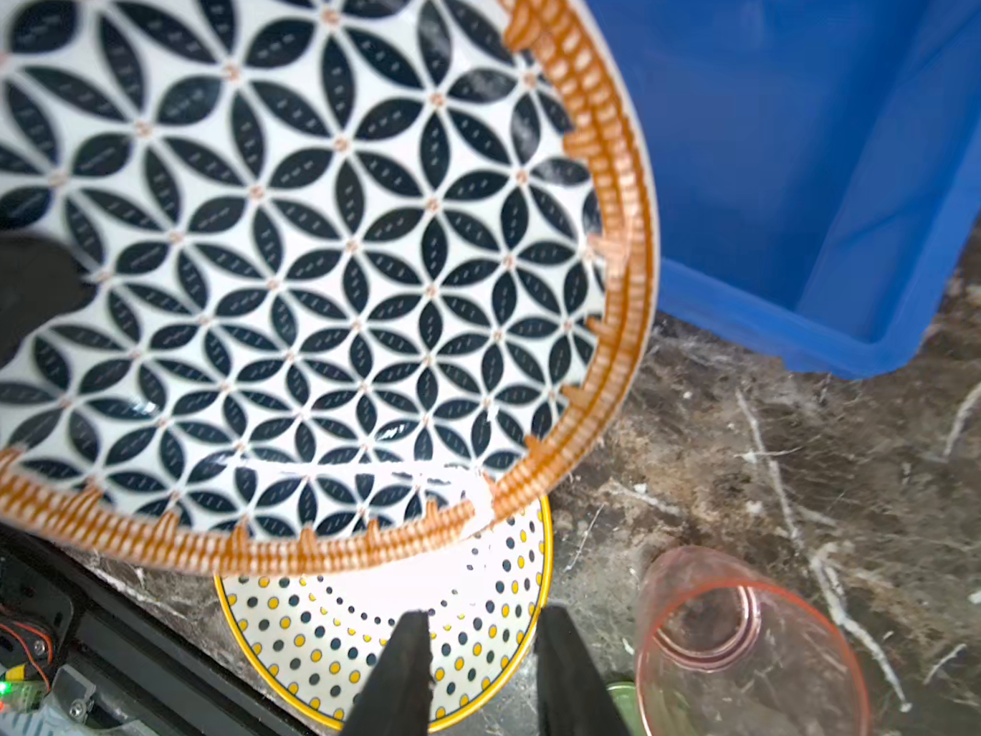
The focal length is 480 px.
[request] to point at the blue bin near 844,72 how must the gripper move in left right and up down
[reply] 208 mm to the right / 101 mm up
[request] How far is it, along the gripper's heading, from the fingertips to the dotted plate near 309,625?
[reply] 136 mm
[request] Report the depth value at the blue bin.
[reply] 273 mm
[request] Side of the dotted plate near 309,625 with respect to the end effector: left or right?
[reply] left
